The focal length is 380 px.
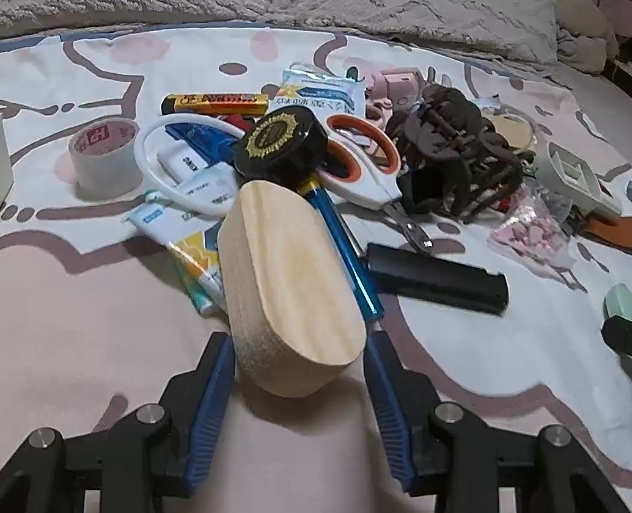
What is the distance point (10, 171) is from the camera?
0.564 feet

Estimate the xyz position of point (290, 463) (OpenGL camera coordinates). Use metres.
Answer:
(-0.008, -0.069, -0.112)

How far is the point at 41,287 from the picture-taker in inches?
5.36

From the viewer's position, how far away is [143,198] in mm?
185

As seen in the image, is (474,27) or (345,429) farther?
(474,27)

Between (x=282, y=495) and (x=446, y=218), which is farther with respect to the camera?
(x=446, y=218)

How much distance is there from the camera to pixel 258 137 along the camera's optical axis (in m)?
0.184

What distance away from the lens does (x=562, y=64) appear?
0.815 m

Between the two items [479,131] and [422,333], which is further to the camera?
[479,131]

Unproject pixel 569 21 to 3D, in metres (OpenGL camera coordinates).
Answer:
(0.776, 0.692, -0.769)

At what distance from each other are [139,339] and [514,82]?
505 mm

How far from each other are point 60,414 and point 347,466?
0.340 ft

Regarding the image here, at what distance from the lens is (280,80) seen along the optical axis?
28.9 centimetres

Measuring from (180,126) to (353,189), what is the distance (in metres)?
0.121

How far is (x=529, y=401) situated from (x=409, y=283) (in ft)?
0.261

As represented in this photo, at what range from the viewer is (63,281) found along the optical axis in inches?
5.57

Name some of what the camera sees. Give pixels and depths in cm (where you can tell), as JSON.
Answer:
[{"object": "blue pen", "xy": [349, 250]}, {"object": "tape roll", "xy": [102, 158], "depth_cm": 16.7}, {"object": "light wooden oval block", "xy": [285, 283], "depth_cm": 11.8}, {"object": "black rectangular case", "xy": [437, 277], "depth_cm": 17.0}, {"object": "black round case", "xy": [282, 143], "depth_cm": 17.2}]

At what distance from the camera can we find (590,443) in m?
0.125
